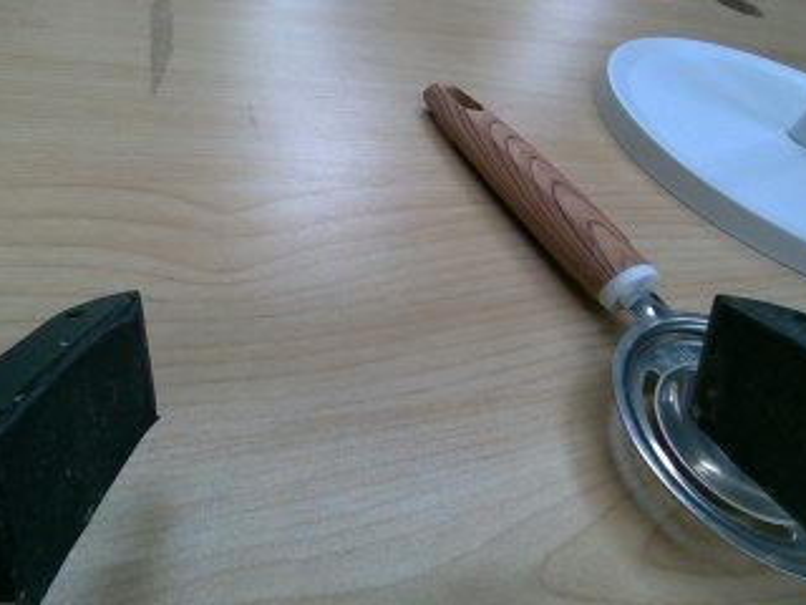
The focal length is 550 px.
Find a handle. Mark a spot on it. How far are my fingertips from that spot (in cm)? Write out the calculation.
Where the fingertips would meet: pixel (414, 312), depth ≈ 11.2 cm
Handle: pixel (585, 243), depth ≈ 16.8 cm
Forward = object depth − fingertip depth = 16.8 − 11.2 = 5.6 cm
Right of the fingertips ≈ 5.8 cm
Down from the fingertips ≈ -2.0 cm
Distance = √(forward² + right² + down²) = √(5.6² + 5.8² + (-2.0)²) = 8.3 cm
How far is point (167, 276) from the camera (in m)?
0.15
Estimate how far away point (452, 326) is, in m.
0.15
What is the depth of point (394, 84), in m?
0.24
